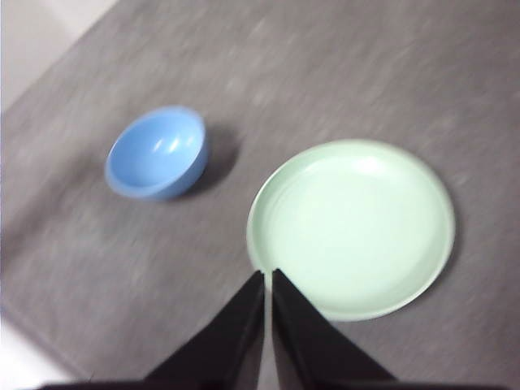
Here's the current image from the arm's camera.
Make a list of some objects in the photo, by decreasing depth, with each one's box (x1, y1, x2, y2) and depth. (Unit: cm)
blue bowl: [105, 106, 209, 199], 51.9 cm
light green plate: [247, 140, 455, 320], 38.4 cm

